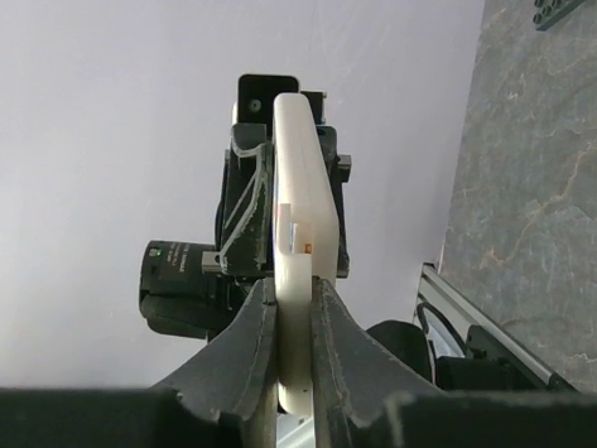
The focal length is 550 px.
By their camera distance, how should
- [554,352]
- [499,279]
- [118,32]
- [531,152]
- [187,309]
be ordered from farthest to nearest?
[118,32] > [499,279] > [531,152] > [554,352] > [187,309]

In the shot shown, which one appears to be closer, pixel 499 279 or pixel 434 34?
pixel 499 279

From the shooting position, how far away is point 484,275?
580 millimetres

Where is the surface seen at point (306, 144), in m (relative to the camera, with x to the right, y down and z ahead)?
(0.003, -0.028, 0.190)

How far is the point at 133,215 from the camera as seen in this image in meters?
0.748

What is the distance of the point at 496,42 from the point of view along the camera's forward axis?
2.036 feet

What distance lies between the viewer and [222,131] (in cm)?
73.6

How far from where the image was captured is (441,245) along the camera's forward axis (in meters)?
0.779

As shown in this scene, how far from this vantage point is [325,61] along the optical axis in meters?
0.726

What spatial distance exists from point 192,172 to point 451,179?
0.360 m

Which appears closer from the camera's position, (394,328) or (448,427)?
(448,427)

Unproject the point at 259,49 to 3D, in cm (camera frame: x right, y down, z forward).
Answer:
(-5.1, -22.9, 72.0)

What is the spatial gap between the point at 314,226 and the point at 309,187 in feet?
0.056

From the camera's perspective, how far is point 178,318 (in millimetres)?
377

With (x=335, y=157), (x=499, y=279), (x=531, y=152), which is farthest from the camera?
(x=499, y=279)

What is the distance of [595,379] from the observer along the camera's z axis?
37.8cm

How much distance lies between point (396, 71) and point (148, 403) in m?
0.742

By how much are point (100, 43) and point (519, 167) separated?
0.536 m

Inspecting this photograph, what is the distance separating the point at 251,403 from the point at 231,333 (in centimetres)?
3.0

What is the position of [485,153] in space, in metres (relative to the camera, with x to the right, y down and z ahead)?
(0.211, -0.080, 0.614)

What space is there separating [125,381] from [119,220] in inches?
9.38

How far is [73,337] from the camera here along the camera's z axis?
77.4cm

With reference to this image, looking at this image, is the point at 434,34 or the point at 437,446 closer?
the point at 437,446
